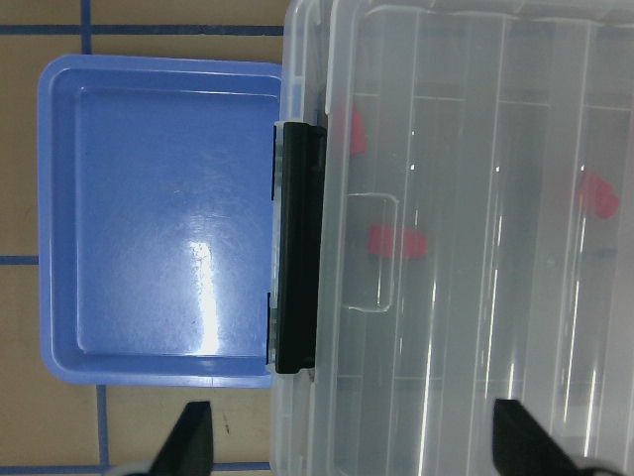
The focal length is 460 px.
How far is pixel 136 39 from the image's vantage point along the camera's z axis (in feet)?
1.547

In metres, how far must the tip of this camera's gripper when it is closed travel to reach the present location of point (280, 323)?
0.168

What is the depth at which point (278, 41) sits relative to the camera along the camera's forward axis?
47.7 centimetres

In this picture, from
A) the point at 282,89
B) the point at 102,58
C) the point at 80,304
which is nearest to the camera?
the point at 282,89

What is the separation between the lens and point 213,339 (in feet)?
1.622

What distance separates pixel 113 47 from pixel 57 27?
0.196ft

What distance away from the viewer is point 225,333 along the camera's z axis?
0.495 meters

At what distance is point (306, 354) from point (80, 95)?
35.8cm

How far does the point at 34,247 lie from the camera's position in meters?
0.481

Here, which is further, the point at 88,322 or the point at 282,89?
the point at 88,322

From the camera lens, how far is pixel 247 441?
50.6 centimetres

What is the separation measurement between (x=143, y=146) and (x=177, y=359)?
0.748 ft

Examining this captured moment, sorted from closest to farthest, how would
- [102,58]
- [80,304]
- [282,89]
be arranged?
1. [282,89]
2. [102,58]
3. [80,304]

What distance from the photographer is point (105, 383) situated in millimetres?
469

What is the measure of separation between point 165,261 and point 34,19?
0.281 meters

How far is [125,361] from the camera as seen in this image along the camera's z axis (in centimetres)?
48.3

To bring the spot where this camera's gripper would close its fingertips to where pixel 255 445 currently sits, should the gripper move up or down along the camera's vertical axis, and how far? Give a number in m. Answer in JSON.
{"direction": "down", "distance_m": 0.172}

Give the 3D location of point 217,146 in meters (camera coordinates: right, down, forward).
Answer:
(-0.108, -0.096, 0.480)

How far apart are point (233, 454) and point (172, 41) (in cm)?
44.8

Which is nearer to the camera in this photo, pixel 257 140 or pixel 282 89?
pixel 282 89

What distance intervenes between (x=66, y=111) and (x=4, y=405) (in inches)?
12.69

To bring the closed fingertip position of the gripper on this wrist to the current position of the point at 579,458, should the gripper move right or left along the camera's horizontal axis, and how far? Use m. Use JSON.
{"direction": "right", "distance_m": 0.184}

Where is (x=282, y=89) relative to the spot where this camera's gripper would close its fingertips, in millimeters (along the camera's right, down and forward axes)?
(-39, -163, 163)

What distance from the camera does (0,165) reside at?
47.4 cm

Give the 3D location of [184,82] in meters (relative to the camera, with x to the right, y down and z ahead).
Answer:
(-0.138, -0.156, 0.462)

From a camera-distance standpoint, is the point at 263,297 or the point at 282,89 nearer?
the point at 282,89

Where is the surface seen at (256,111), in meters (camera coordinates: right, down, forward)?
(-0.068, -0.132, 0.479)
